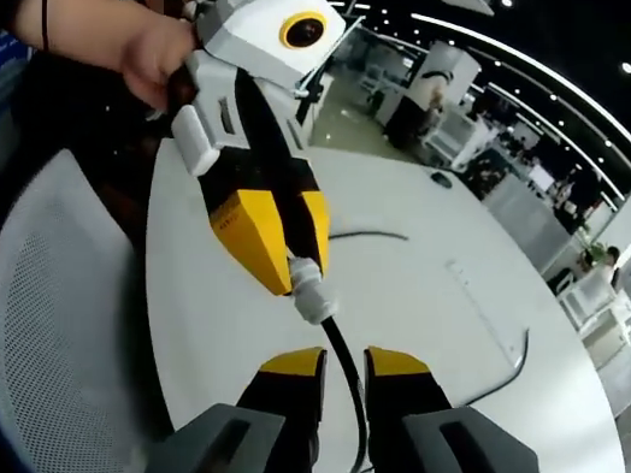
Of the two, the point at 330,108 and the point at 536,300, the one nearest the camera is the point at 536,300.
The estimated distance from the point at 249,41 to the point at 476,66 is 575.1 centimetres.
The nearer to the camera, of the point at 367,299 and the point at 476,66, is the point at 367,299.
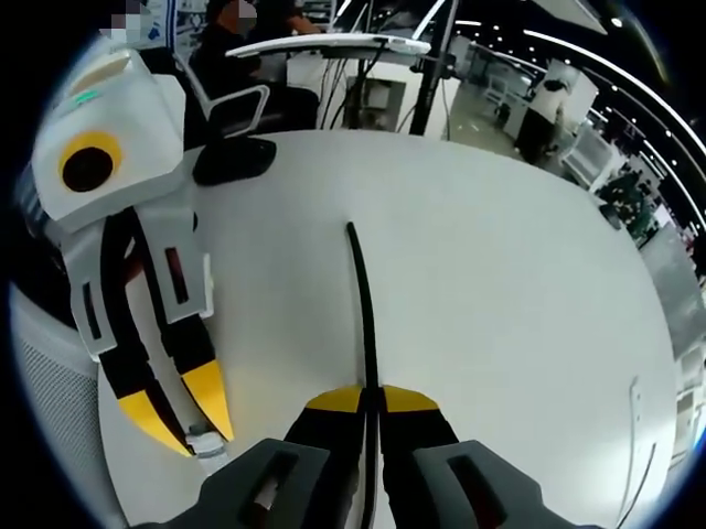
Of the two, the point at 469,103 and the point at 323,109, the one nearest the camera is the point at 323,109.
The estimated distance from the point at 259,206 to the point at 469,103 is 458.9 centimetres.
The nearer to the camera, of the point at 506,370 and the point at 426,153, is the point at 506,370.
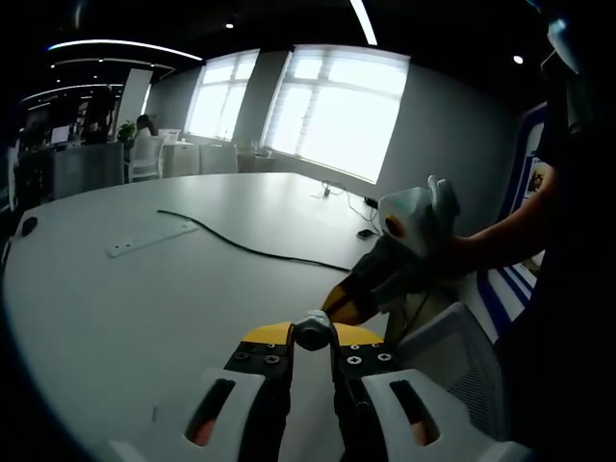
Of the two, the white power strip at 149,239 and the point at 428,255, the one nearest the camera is the point at 428,255.
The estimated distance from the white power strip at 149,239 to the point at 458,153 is 257.6 centimetres.
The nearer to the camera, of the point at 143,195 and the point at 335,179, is the point at 143,195.
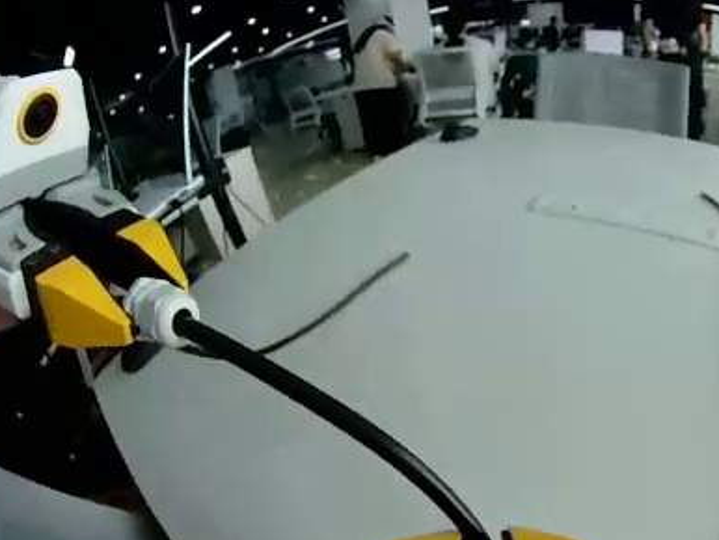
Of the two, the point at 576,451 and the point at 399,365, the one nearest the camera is the point at 576,451.
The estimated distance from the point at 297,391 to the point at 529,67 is 291.7 centimetres.
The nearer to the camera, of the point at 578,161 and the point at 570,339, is the point at 570,339.
